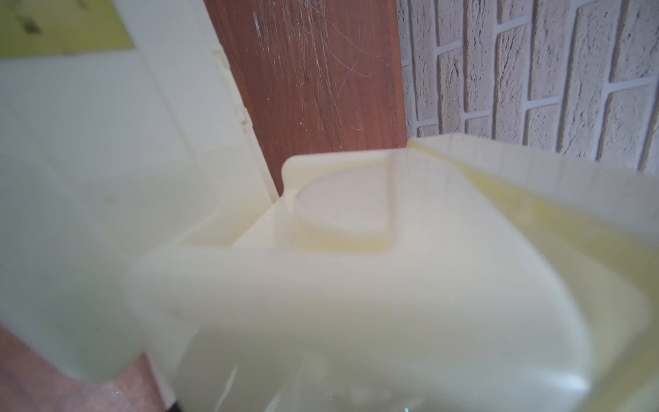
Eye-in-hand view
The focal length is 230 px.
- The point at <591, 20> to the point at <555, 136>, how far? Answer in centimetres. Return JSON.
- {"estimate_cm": 15}
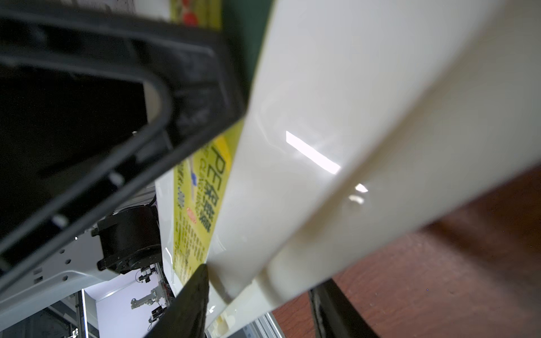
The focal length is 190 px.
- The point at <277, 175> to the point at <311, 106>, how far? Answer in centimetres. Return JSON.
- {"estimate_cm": 2}
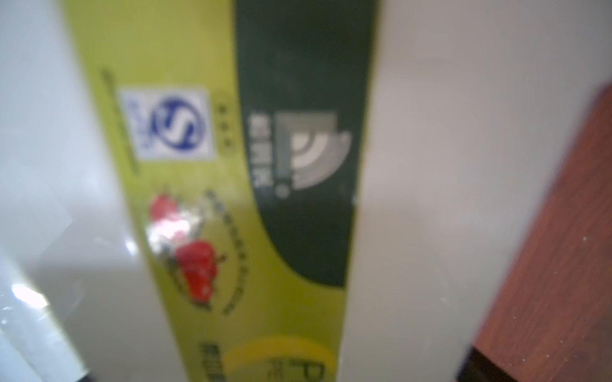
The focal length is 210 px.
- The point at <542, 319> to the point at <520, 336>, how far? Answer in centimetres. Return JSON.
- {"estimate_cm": 2}
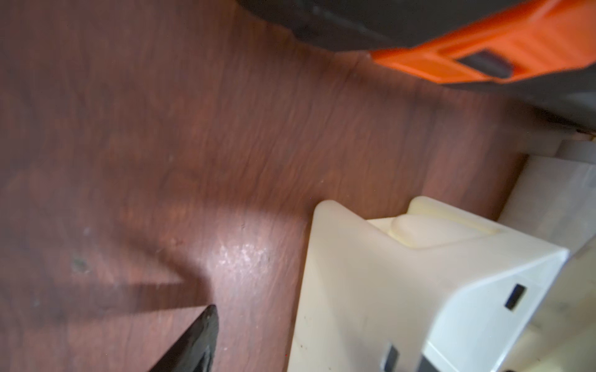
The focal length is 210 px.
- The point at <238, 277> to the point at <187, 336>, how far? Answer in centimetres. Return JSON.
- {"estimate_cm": 3}
